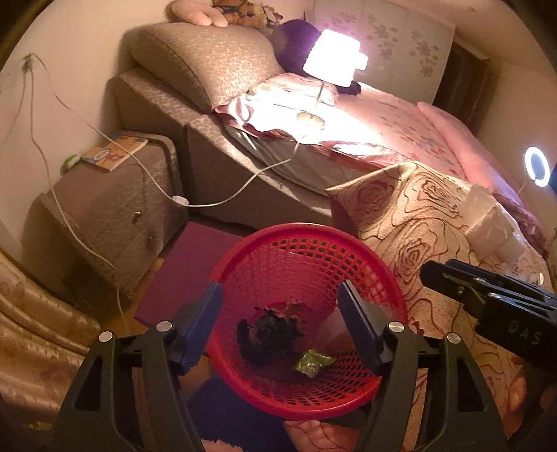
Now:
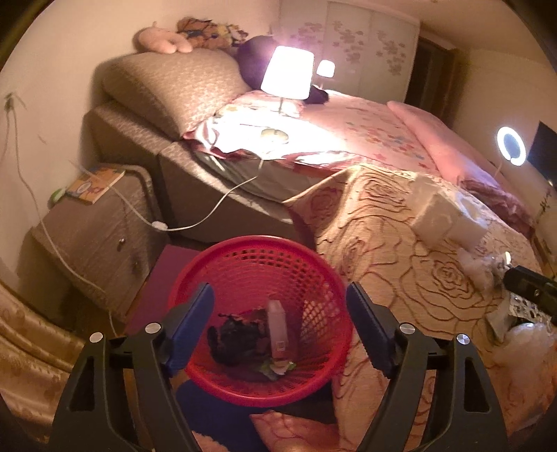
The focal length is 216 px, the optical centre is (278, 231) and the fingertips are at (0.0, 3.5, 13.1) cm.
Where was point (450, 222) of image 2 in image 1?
[506, 237]
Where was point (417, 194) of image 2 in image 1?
[472, 202]
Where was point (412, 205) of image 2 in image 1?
[465, 213]
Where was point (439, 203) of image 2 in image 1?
[497, 216]
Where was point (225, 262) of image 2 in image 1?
[271, 250]
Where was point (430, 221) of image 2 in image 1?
[487, 233]
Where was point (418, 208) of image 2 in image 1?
[472, 217]
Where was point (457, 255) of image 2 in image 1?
[501, 269]
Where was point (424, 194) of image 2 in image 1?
[478, 203]
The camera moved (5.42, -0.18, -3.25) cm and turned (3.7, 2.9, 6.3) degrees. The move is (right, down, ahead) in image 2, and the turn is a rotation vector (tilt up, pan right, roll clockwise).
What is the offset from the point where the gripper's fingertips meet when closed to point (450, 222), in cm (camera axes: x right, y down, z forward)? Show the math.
Match in image 1: (506, 237)
Lens distortion: too large to triangulate
Depth ≈ 18.2 cm
Right of the camera ≈ 19.0 cm
Down from the camera ≈ -1.0 cm
From the fingertips = (right, down, depth) - fingertips = (19.0, -1.0, 18.2) - (0.0, 3.5, 13.1) = (19.0, -4.5, 5.1) cm
Between the fingers? no
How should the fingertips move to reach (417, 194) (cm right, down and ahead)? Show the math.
Match in image 1: (472, 202)
Lens distortion: too large to triangulate
Depth ≈ 24.7 cm
Right of the camera ≈ 19.0 cm
Down from the camera ≈ -5.1 cm
From the fingertips = (right, down, depth) - fingertips = (19.0, -5.1, 24.7) - (0.0, 3.5, 13.1) = (19.0, -8.6, 11.6) cm
Between the fingers? no
